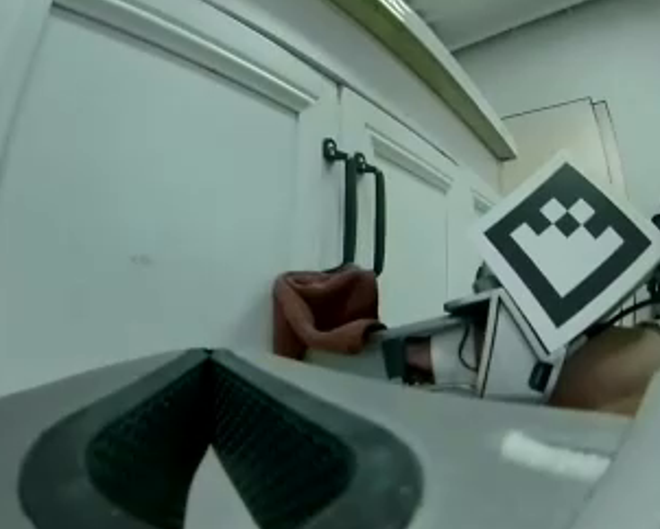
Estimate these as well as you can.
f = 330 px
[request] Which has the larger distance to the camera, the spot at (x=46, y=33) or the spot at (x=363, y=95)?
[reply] The spot at (x=363, y=95).
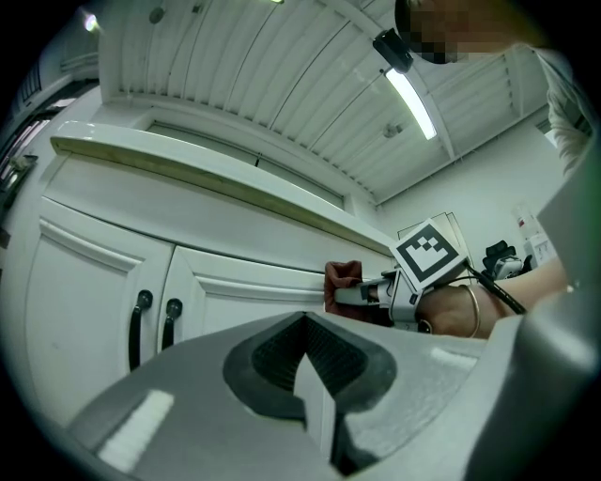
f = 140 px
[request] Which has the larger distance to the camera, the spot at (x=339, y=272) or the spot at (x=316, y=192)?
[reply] The spot at (x=316, y=192).
